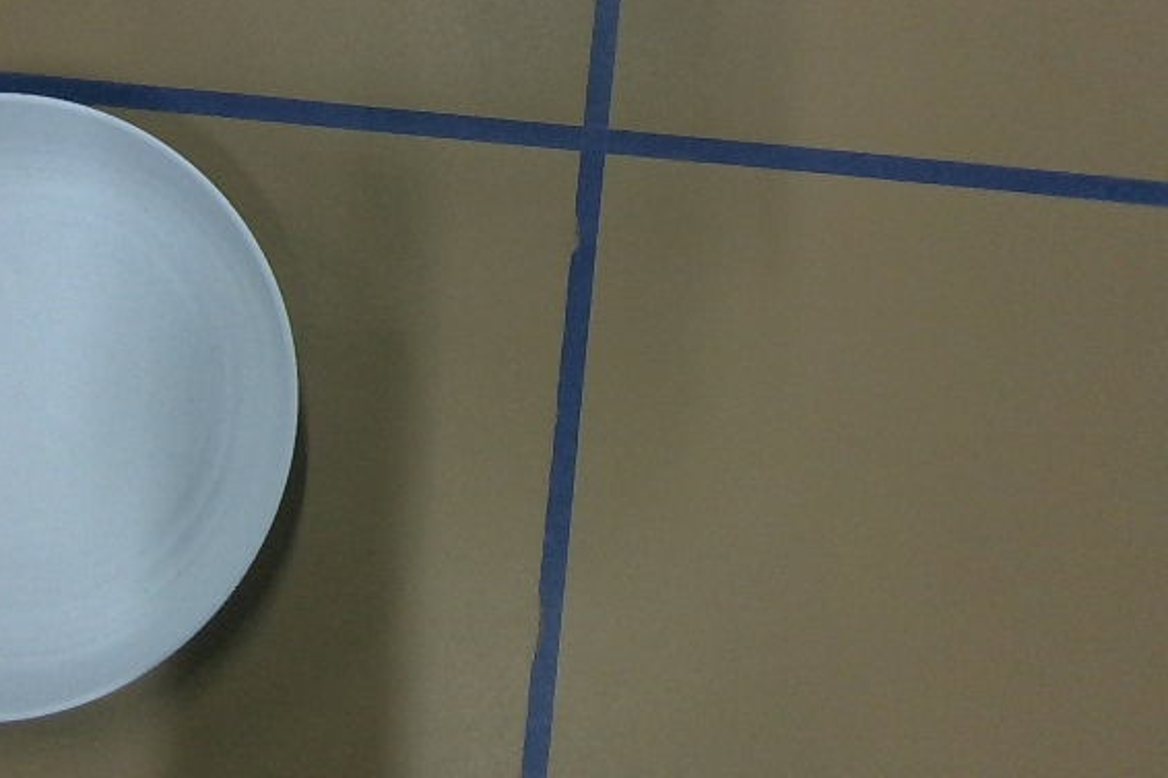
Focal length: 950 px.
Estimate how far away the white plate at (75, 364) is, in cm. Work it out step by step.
Real size ≈ 21.8 cm
Edges: (72, 106), (72, 704)
Size in pixels = 704 - 106 = 598 px
Distance = focal length * real size / size in pixels = 950 * 21.8 / 598 = 34.6 cm
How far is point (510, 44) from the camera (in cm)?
38.6
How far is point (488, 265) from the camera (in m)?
0.380
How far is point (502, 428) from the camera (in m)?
0.376
